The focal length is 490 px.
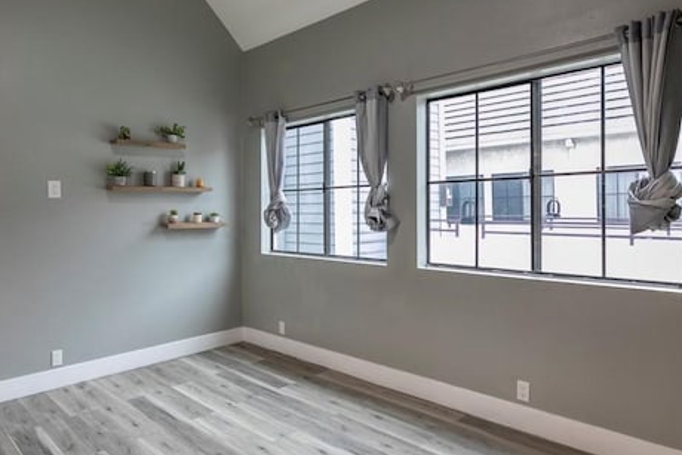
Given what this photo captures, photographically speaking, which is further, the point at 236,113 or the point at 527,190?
the point at 236,113

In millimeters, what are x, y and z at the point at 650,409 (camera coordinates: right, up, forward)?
(1540, -906, 2557)

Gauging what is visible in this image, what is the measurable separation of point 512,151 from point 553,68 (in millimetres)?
536

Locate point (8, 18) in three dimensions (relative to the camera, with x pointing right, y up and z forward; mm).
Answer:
(-2377, 1493, 3327)

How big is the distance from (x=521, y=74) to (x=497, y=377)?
6.07ft

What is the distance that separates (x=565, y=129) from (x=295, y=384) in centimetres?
255

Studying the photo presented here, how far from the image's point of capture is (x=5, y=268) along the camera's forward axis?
339cm

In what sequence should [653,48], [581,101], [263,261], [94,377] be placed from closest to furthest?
1. [653,48]
2. [581,101]
3. [94,377]
4. [263,261]

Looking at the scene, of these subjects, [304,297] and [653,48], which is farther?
[304,297]

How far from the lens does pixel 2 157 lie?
3.34 m

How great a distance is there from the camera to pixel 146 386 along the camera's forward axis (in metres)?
3.67

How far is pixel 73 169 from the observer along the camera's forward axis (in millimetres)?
3676

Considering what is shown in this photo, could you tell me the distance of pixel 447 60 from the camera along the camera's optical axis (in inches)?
127

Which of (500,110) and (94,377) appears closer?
(500,110)

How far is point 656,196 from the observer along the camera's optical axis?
2387 mm

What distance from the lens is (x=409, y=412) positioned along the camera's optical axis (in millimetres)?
3231

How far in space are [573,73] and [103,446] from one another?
3425mm

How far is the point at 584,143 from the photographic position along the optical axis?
2.82 metres

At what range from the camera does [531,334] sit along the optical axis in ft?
9.65

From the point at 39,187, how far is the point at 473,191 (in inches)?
123

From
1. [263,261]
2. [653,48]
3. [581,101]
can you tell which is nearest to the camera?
[653,48]

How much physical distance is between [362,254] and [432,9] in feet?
6.26

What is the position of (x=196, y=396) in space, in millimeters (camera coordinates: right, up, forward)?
(-1025, -1191, 3473)
